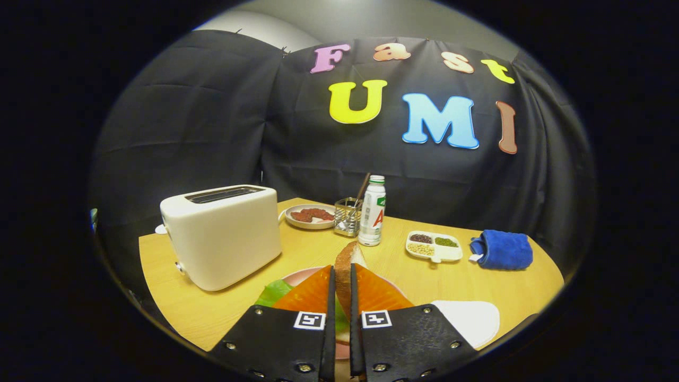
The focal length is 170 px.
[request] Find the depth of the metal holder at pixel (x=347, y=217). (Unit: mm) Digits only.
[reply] 517
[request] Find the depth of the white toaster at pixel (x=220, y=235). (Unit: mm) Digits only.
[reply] 208
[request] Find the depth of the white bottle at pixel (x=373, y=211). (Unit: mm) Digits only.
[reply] 426
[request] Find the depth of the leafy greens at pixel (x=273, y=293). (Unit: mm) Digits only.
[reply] 207
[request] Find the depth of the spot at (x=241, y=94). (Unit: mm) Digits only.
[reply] 809
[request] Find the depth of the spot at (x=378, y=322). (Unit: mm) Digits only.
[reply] 59
